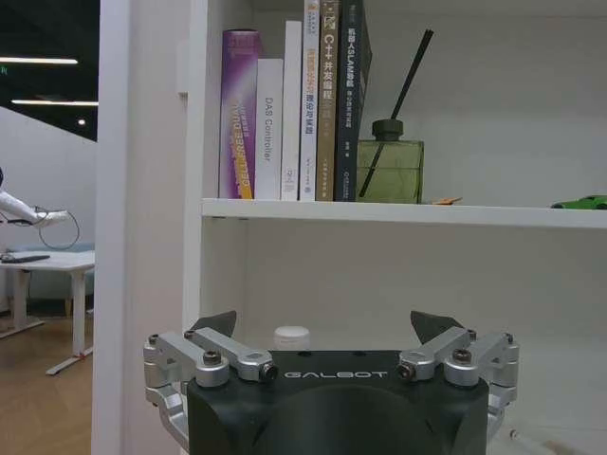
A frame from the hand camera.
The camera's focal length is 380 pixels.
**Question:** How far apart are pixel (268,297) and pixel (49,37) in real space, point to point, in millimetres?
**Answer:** Just about 6253 millimetres.

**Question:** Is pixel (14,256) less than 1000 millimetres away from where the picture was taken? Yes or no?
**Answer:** No.

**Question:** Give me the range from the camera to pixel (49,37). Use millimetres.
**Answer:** Around 5058 millimetres.

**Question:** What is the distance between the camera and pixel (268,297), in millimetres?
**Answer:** Roughly 616 millimetres from the viewpoint.

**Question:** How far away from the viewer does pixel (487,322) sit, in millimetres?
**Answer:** It's about 605 millimetres away.

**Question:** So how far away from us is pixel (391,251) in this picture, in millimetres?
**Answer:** I'd estimate 608 millimetres.

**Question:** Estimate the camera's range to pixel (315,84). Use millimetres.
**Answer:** 424 millimetres from the camera.

